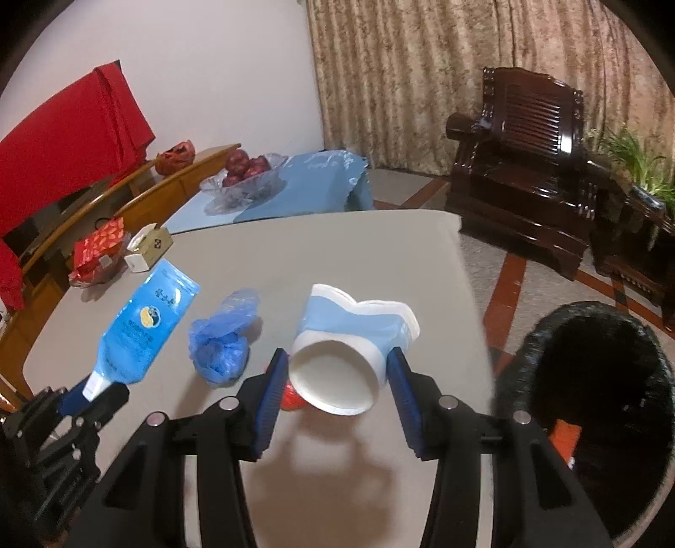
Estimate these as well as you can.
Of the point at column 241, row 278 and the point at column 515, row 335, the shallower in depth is the point at column 241, row 278.
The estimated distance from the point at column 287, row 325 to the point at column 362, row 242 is 20.3 cm.
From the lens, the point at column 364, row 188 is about 106.9 cm away.
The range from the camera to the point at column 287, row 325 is 33.8 cm.
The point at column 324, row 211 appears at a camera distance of 59.2 cm.
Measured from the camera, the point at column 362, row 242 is 45.0 cm away.
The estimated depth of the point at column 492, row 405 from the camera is 21.3 cm.
